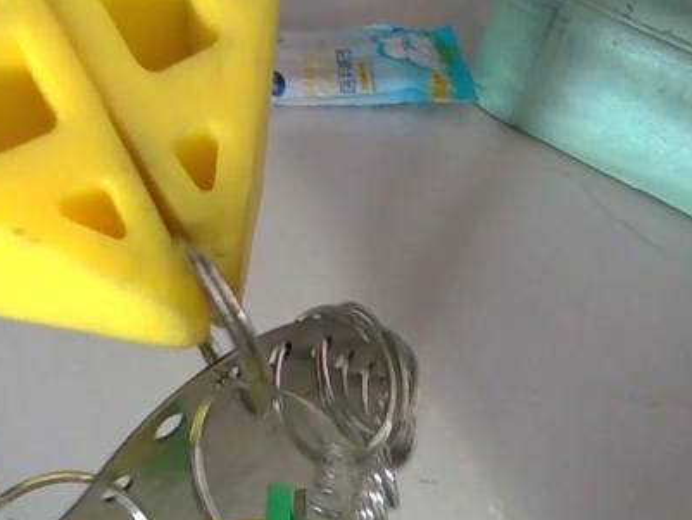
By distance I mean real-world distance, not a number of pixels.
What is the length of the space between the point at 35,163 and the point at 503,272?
32.8 cm

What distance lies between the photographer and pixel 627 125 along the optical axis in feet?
1.337

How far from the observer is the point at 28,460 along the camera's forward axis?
260mm

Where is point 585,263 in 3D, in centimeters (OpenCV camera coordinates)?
(12.9, 0.3, 38.4)

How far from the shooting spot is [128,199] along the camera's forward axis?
0.066 meters

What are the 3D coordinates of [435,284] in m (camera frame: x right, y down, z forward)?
(0.046, 0.013, 0.357)

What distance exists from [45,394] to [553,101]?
32.9cm

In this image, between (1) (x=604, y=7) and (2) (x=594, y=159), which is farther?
(2) (x=594, y=159)

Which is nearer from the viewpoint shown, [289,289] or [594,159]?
[289,289]

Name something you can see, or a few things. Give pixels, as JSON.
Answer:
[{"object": "keyring", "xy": [347, 377]}]

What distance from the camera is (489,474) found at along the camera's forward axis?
29.0 cm

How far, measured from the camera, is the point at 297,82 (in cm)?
43.6

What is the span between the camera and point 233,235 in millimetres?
71

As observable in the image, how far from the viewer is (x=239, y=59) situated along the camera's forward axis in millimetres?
73

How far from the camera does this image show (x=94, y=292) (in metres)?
0.067

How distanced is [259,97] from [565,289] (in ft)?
1.053

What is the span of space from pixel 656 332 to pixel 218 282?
33.7cm

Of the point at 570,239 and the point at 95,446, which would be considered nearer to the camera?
the point at 95,446
